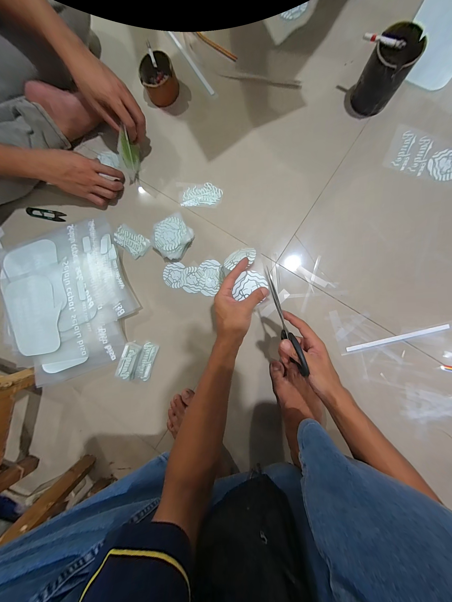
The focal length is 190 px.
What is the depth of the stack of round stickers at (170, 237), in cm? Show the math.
Opposite edges: (153, 248), (183, 219)
Real size ≈ 10.4 cm
Size in the image = √((183 - 153)² + (248 - 219)²) = 42 px
Distance = focal length · real size / size in the image = 190 · 10.4 / 42 = 47.0 cm
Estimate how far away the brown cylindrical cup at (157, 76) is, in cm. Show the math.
Opposite edges: (148, 53), (167, 107)
Real size ≈ 14.1 cm
Size in the image = √((167 - 148)² + (107 - 53)²) = 57 px
Distance = focal length · real size / size in the image = 190 · 14.1 / 57 = 47.0 cm
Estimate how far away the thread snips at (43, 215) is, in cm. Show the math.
Opposite edges: (25, 210), (65, 218)
Real size ≈ 11.6 cm
Size in the image = √((65 - 25)² + (218 - 210)²) = 41 px
Distance = focal length · real size / size in the image = 190 · 11.6 / 41 = 53.8 cm
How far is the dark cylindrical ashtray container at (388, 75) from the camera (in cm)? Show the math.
Opposite edges: (416, 23), (353, 111)
Real size ≈ 22.0 cm
Size in the image = √((416 - 353)² + (111 - 23)²) = 108 px
Distance = focal length · real size / size in the image = 190 · 22.0 / 108 = 38.7 cm
